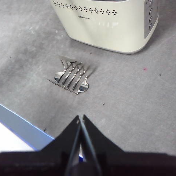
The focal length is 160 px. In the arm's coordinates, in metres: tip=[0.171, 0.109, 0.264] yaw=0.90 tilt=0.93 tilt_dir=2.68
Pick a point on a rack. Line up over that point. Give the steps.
Rack: at (71, 77)
Spot straight below the gripper: (114, 164)
Offset right in the image ≈ -0.100 m
Offset up in the image ≈ 0.224 m
Image right, in the arm's axes = (cos(yaw), sin(yaw)) = (cos(0.90), sin(0.90)) = (0.622, 0.783)
Image up, in the arm's axes = (-sin(yaw), cos(yaw)) = (-0.783, 0.622)
Move = offset right * image right + offset up * image up = -0.100 * (0.622, 0.783) + 0.224 * (-0.783, 0.622) = (-0.238, 0.061) m
Goal = tip + move = (0.171, 0.109) + (-0.238, 0.061) = (-0.067, 0.170) m
Distance to move = sqrt((-0.238)^2 + 0.061^2) = 0.246 m
Lined up before moving (within 0.02 m)? 0.246 >= 0.02, so no
